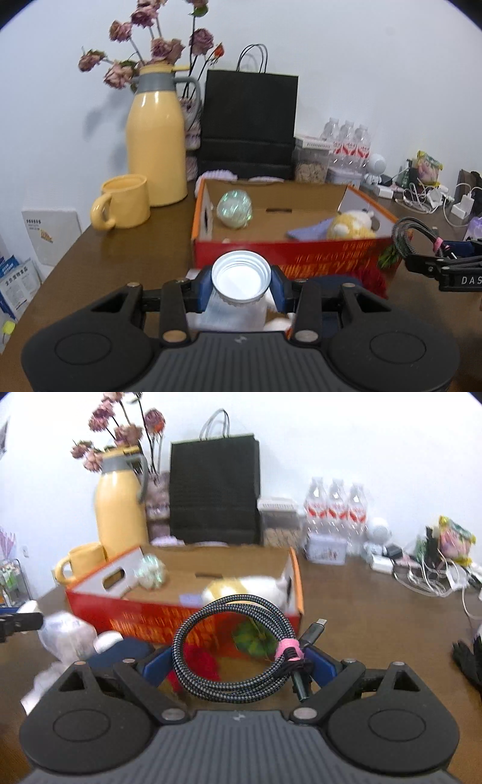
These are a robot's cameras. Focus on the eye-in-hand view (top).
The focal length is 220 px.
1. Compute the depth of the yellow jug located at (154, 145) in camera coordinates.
About 411 mm.
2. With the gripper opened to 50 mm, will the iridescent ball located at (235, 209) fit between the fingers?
No.
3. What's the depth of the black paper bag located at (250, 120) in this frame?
About 556 mm.
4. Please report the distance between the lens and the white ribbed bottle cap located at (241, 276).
About 139 mm.
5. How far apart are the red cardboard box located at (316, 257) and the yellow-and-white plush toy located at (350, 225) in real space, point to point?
About 100 mm.
